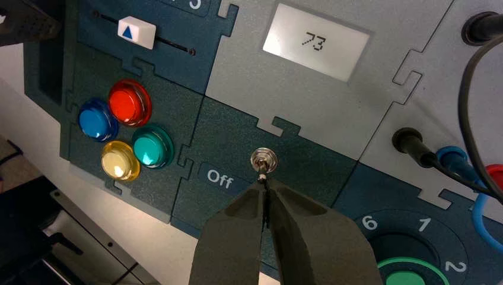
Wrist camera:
Operator: Quick check: width of the top switch near (264,162)? Answer in a sentence.
Robot: Edge to edge, the top switch near (264,162) spans 1.6 cm.
Operator: The grey display tile near (315,41) — depth? Answer in a sentence.
Robot: The estimated depth of the grey display tile near (315,41) from the camera is 13.1 cm.
